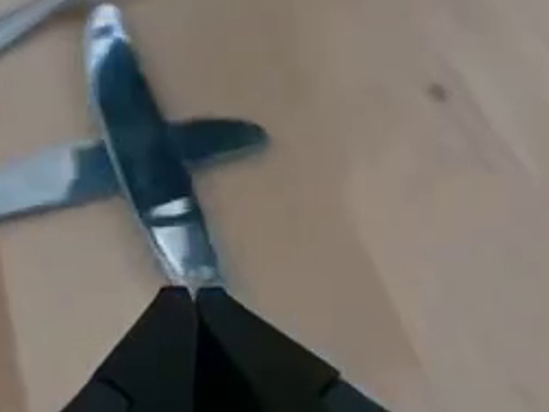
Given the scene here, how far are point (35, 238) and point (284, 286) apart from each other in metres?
0.070

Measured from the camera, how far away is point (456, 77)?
213mm

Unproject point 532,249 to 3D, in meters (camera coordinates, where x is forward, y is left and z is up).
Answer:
(0.187, -0.061, -0.010)

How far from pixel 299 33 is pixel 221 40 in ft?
0.080

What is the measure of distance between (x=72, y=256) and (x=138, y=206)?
23 millimetres

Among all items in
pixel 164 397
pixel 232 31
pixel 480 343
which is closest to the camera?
pixel 164 397

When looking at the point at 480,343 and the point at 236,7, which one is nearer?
the point at 480,343

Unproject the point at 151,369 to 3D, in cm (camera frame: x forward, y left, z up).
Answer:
(7.3, 1.3, -1.7)

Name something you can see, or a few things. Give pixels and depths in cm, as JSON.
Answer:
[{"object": "knife", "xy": [144, 164], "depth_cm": 19.6}]

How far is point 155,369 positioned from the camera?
73 millimetres

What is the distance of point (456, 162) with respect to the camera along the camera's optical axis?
7.84 inches

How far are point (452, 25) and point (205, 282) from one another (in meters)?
0.110

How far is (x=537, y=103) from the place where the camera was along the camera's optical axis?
0.682 ft

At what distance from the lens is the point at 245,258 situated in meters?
0.186

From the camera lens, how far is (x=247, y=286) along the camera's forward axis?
0.182 m

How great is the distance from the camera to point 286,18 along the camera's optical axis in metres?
0.226

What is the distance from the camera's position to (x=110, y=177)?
0.646 ft

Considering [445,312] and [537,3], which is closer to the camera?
[445,312]
